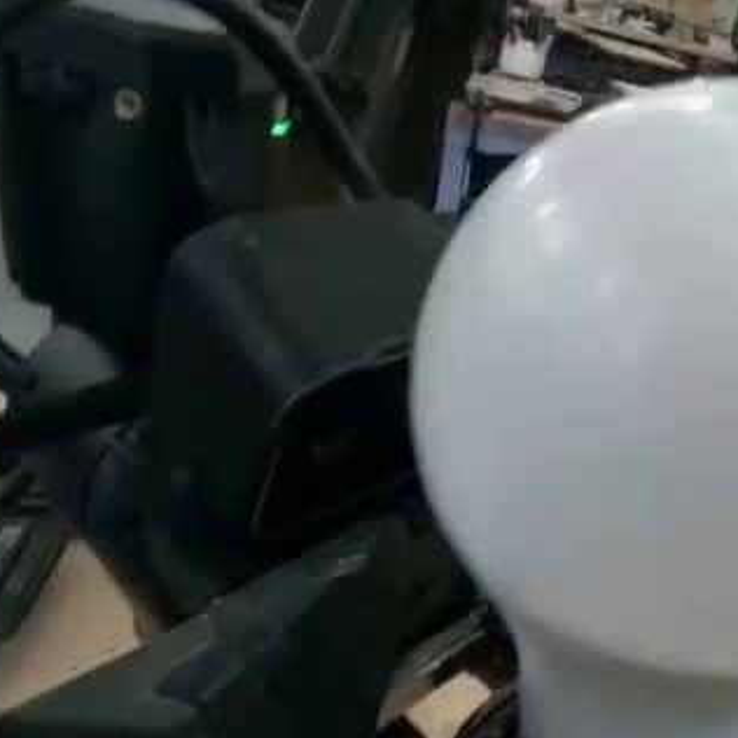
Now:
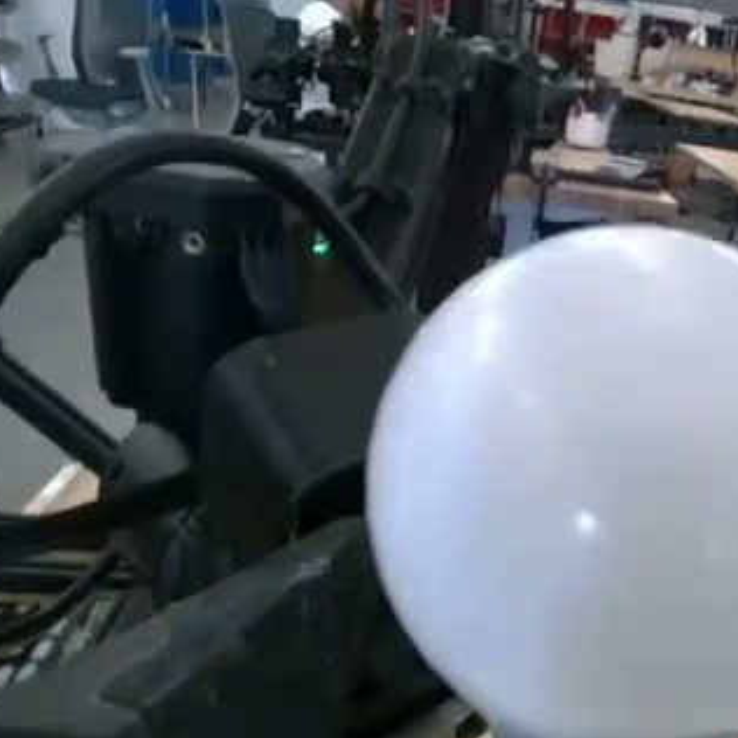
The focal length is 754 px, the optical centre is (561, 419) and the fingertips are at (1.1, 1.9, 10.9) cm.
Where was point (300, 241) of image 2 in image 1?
[258, 118]
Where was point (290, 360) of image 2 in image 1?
[276, 244]
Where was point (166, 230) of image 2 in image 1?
[95, 84]
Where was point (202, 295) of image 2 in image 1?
[137, 172]
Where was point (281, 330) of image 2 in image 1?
[260, 210]
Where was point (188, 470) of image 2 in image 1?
[118, 379]
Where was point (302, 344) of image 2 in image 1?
[290, 226]
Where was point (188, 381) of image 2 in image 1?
[120, 276]
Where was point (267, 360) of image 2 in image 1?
[247, 242]
